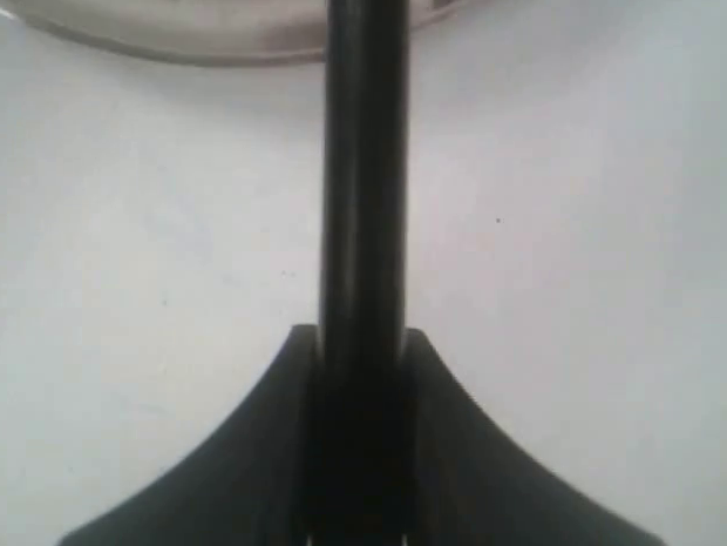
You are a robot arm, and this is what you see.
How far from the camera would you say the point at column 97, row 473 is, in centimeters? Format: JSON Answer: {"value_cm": 20.1}
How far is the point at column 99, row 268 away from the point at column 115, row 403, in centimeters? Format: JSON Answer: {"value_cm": 4.6}
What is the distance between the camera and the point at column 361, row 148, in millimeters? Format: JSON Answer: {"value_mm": 105}
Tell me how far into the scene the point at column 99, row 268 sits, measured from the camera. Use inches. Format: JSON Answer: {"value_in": 7.2}
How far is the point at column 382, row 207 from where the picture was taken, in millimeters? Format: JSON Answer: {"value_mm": 105}
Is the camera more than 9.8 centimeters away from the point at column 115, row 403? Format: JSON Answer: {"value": true}
